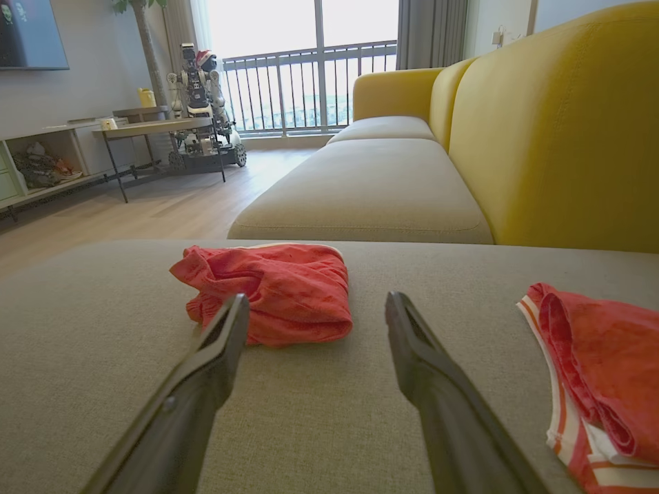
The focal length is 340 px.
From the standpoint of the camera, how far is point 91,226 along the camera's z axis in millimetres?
1786

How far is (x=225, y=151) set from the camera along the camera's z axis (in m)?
2.786

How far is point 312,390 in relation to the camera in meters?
0.250

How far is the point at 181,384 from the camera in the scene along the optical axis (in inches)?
2.88

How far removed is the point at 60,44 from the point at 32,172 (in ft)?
3.382

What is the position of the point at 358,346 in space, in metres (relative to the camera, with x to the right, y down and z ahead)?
(0.024, 0.082, 0.285)

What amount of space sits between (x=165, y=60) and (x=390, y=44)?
213.8 centimetres

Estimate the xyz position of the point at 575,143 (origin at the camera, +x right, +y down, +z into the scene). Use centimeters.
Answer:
(35.3, -14.8, 50.2)

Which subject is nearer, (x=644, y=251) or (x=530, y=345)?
(x=530, y=345)

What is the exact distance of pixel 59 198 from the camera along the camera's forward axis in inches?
94.93

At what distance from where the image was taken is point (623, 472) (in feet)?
0.585

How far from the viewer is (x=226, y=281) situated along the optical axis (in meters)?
0.273

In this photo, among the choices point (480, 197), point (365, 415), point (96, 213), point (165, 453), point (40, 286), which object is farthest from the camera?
point (96, 213)

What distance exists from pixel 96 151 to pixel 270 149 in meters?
1.699

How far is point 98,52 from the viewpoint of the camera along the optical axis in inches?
102.04

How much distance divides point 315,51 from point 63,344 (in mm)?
3602

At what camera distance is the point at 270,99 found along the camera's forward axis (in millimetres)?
3569

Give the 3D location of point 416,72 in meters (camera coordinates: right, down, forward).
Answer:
(0.584, -1.175, 2.327)

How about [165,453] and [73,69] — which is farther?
[73,69]

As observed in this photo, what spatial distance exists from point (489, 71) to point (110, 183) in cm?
283.5

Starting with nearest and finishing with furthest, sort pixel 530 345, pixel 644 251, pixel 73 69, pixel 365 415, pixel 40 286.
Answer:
pixel 365 415 < pixel 530 345 < pixel 40 286 < pixel 644 251 < pixel 73 69

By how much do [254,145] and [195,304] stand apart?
3562 mm

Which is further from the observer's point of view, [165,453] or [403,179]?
[403,179]
